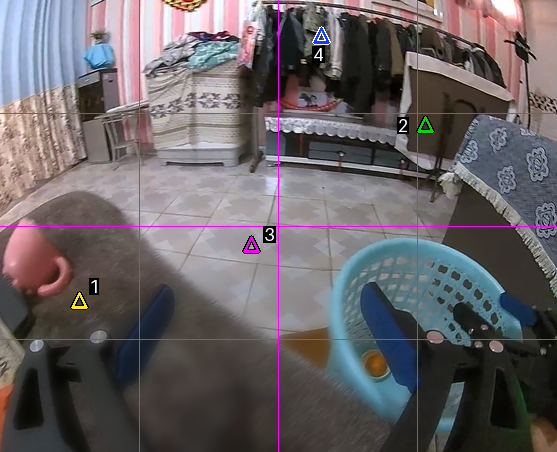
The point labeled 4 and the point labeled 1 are 175.5 centimetres apart.
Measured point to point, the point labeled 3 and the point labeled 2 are 136.6 centimetres apart.
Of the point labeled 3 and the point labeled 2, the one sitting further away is the point labeled 2.
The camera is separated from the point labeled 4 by 124.1 centimetres.
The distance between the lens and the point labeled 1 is 17.8 centimetres.
